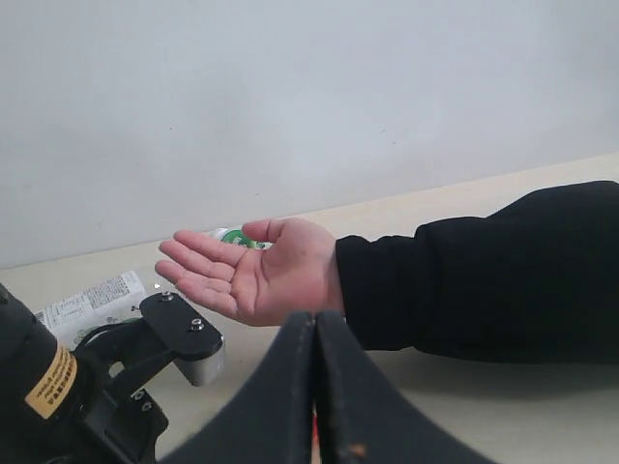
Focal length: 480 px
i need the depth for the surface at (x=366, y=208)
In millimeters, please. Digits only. 679
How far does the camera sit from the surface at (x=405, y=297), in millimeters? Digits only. 320
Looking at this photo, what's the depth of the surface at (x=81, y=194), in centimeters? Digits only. 69.8
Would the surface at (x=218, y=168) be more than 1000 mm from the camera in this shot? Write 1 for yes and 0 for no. 0
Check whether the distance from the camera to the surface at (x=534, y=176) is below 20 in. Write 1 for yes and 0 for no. 0
